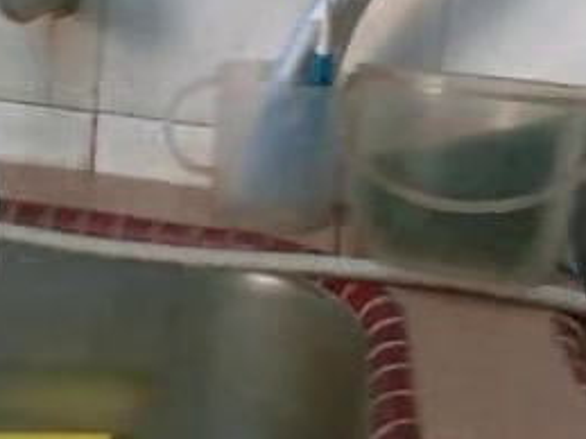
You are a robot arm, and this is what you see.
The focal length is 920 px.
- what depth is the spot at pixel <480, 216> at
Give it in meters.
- 0.41 m
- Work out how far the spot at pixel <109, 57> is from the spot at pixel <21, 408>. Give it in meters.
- 0.20 m
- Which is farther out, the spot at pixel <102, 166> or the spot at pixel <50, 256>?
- The spot at pixel <102, 166>
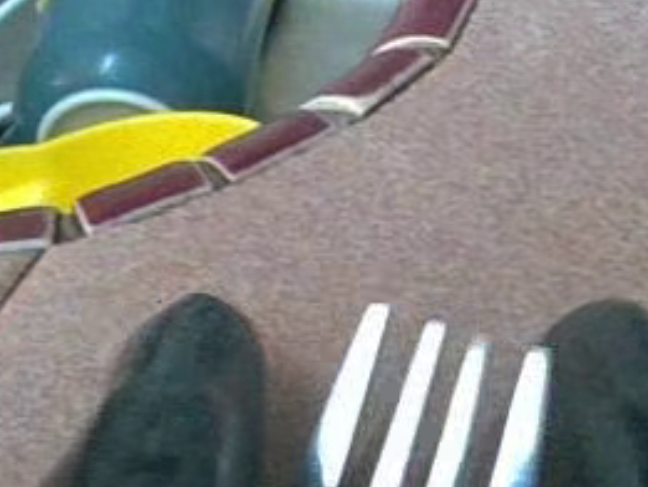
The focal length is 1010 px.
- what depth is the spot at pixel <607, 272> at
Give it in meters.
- 0.12 m
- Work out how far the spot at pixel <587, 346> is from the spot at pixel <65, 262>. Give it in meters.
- 0.06 m
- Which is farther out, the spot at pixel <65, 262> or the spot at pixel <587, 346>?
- The spot at pixel <65, 262>
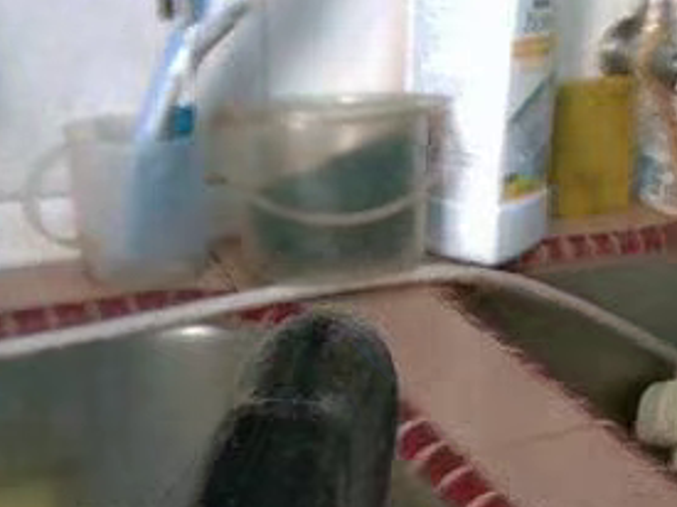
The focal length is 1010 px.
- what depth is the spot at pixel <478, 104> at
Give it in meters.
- 0.54 m
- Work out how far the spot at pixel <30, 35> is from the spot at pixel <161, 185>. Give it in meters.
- 0.10 m
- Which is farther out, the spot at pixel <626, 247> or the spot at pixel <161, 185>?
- The spot at pixel <626, 247>
